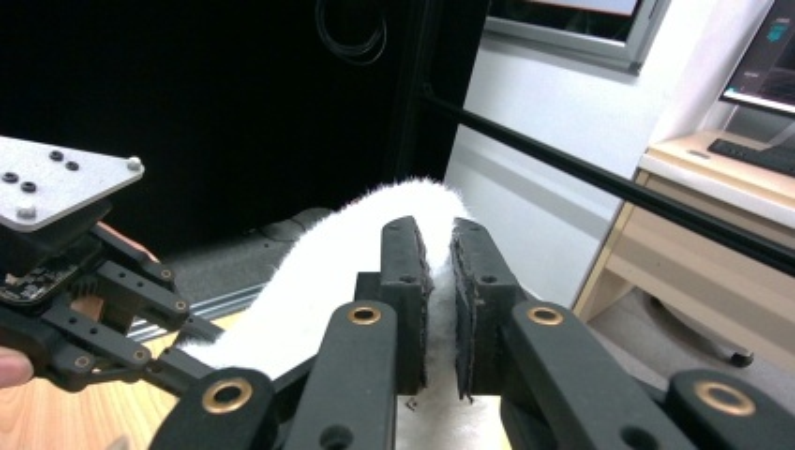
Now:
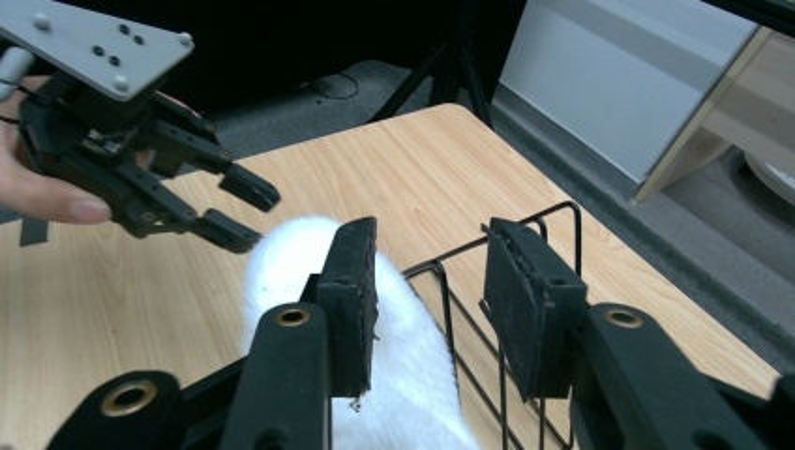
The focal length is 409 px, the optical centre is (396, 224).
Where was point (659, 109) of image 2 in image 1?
[569, 253]
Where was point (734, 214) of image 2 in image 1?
[653, 344]
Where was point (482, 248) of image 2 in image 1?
hidden
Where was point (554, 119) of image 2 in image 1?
hidden
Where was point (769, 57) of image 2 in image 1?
[642, 215]
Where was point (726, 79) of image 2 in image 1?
[615, 231]
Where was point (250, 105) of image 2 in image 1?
[197, 249]
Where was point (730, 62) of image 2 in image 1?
[614, 218]
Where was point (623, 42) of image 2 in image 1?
[532, 197]
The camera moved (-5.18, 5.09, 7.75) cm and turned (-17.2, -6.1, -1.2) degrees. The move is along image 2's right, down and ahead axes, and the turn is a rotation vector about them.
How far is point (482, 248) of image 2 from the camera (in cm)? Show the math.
In image 1: hidden, so can't triangulate
Estimated depth ≈ 42.3 cm
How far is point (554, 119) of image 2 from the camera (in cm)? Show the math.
In image 1: hidden, so can't triangulate
Estimated depth ≈ 156.7 cm
